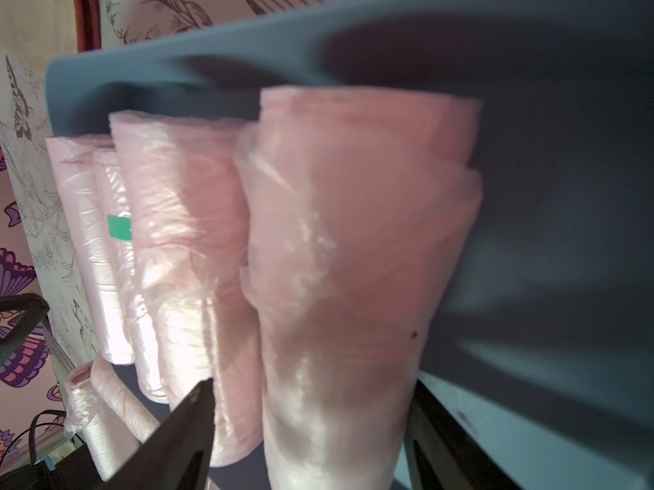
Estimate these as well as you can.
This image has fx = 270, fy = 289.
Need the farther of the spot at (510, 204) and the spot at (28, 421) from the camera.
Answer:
The spot at (28, 421)
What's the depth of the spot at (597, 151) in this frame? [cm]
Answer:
Approx. 6.9 centimetres
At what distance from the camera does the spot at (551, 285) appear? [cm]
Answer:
Approx. 8.1 centimetres
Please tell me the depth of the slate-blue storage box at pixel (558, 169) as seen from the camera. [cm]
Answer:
Approx. 7.3 centimetres
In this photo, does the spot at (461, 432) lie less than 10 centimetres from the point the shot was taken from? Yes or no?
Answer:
Yes
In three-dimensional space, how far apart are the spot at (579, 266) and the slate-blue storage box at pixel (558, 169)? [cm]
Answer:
Approx. 2.4 centimetres
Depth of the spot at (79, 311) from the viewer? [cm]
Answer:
Approx. 35.7 centimetres
